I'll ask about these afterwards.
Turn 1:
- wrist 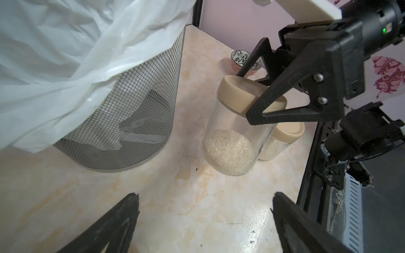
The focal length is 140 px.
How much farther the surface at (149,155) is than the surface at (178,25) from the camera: 157 millimetres.
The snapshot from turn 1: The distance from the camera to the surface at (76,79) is 89 millimetres.
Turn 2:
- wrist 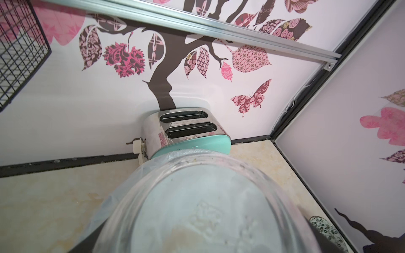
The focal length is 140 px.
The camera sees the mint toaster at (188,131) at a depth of 383 millimetres.
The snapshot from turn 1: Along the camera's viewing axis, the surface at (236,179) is 296 millimetres out.
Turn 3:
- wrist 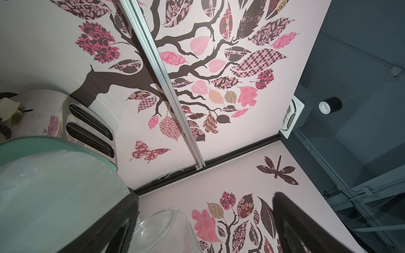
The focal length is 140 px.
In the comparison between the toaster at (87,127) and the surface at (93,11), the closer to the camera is the surface at (93,11).
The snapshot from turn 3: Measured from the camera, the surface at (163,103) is 498 millimetres away.
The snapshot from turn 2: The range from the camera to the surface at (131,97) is 396 millimetres.
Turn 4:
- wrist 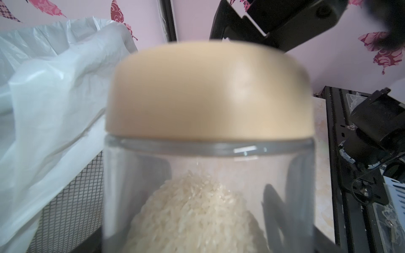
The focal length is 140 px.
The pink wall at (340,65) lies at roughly 530 millimetres from the camera.
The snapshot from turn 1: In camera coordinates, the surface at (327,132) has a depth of 425 millimetres.
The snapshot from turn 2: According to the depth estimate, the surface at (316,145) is 645 millimetres from the camera.
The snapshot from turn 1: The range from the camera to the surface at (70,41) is 78 millimetres.
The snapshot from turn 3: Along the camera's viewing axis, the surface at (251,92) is 581 millimetres out.
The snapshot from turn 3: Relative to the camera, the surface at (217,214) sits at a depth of 736 millimetres.
